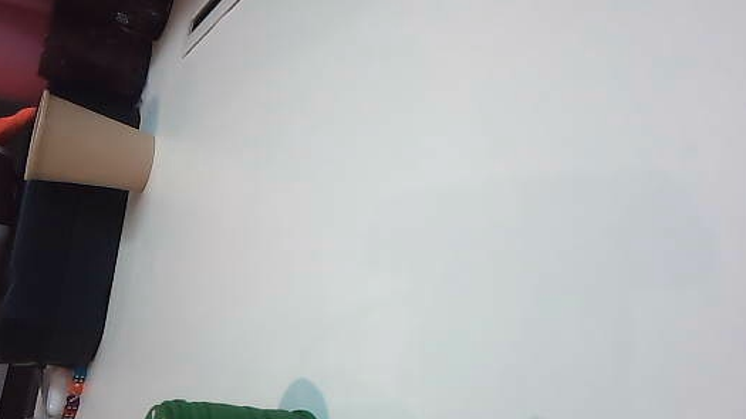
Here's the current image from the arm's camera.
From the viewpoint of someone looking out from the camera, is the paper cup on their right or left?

Left

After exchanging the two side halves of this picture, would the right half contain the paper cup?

Yes

